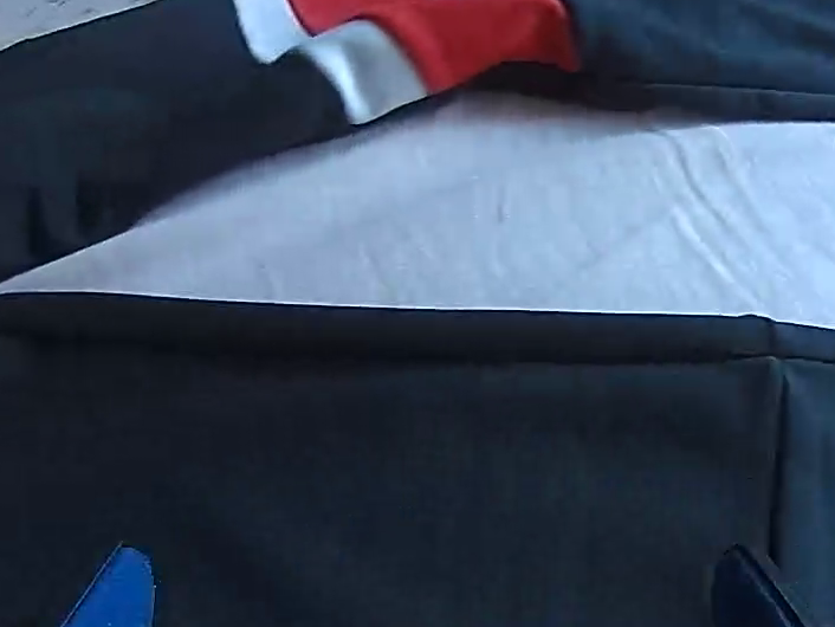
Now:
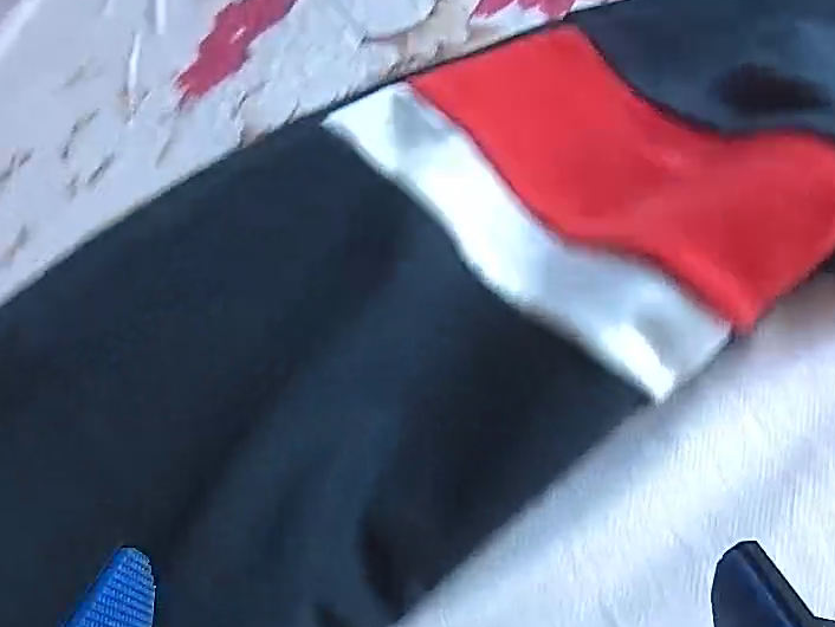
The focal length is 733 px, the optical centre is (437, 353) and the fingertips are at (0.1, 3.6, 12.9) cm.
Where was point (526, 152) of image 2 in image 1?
out of view
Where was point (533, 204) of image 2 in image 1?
[303, 15]
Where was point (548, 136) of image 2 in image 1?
out of view
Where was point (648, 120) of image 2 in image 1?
out of view
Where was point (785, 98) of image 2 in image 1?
out of view
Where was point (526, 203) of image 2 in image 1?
[298, 14]
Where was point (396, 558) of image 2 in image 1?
[104, 194]
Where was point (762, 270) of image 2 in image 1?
[462, 51]
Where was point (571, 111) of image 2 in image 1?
out of view
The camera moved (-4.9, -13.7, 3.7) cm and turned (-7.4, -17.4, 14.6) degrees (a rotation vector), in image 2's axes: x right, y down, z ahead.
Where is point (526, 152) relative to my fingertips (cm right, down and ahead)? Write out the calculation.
Match in image 1: out of view, so can't triangulate
Depth by eye ≈ 27.1 cm
Right of the camera ≈ 3.4 cm
Down from the camera ≈ -7.7 cm
Offset = (right, down, depth) - fingertips = (3.4, -7.7, 27.1) - (0.1, 3.6, 12.9) = (3.3, -11.3, 14.2) cm
Between the fingers? no
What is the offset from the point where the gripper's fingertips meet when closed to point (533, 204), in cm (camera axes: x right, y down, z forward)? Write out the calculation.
Match in image 1: (303, 15)
Lens distortion: too large to triangulate
Depth by eye ≈ 26.2 cm
Right of the camera = (x - centre x) × depth / focal length = (533 - 437) × 26.2 / 733 = 3.4 cm
Down from the camera = (y - centre y) × depth / focal length = (204 - 353) × 26.2 / 733 = -5.3 cm
Offset = (right, down, depth) - fingertips = (3.4, -5.3, 26.2) - (0.1, 3.6, 12.9) = (3.3, -8.9, 13.3) cm
Between the fingers? no
